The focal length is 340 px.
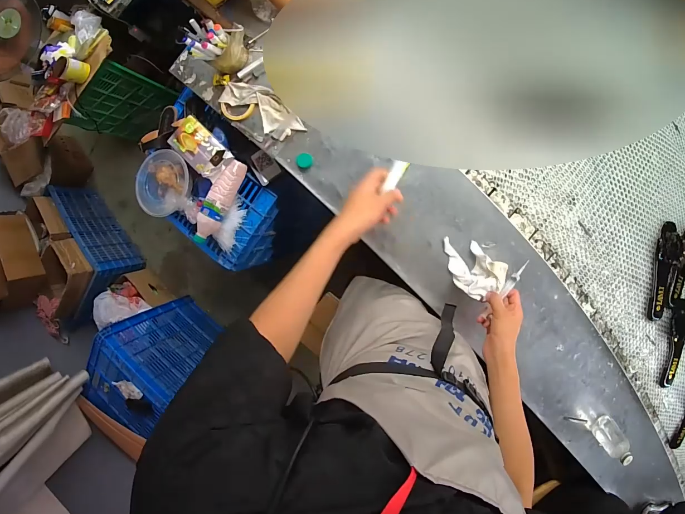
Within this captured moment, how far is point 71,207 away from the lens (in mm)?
1426

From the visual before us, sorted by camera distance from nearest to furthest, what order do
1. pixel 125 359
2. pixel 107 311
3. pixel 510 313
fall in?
1. pixel 510 313
2. pixel 125 359
3. pixel 107 311

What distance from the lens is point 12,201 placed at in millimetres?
1233

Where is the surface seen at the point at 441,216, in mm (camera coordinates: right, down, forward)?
(198, -80, 660)

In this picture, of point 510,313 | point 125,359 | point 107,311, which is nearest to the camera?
point 510,313

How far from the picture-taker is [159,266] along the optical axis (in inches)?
69.36

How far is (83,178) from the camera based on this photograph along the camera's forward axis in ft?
5.679

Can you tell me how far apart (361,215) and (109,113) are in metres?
1.436

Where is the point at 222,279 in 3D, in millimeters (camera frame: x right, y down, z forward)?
(-604, 114, 1657)

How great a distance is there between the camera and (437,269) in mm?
676

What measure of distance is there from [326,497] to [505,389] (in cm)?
42.1

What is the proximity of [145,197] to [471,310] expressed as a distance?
87.4 centimetres

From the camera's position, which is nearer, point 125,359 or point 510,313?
point 510,313

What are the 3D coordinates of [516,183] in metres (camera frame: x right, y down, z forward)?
(0.371, -0.155, 0.648)

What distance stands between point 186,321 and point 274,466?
148.6cm

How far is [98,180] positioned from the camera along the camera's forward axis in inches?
70.95

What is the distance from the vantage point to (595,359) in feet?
2.041

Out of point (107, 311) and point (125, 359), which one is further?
point (107, 311)

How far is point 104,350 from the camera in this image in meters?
0.995

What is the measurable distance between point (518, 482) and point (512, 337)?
251 mm

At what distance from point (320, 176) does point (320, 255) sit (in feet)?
0.876

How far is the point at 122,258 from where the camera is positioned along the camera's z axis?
157.6 centimetres
